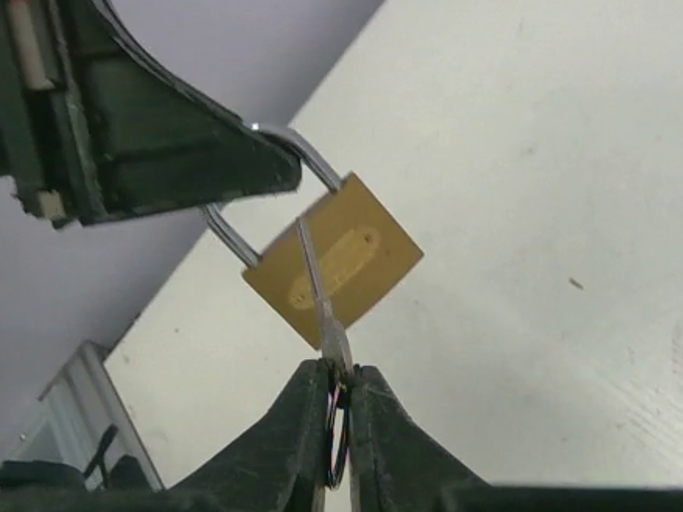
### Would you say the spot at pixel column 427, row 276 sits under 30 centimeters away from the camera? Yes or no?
no

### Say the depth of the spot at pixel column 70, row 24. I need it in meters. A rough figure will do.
0.24 meters

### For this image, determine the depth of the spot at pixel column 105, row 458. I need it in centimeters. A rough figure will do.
64 centimeters

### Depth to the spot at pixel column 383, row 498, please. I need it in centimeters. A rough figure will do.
7 centimeters

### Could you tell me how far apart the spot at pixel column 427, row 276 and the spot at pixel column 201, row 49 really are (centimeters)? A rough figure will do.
35 centimeters

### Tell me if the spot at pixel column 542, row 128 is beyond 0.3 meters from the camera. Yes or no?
yes

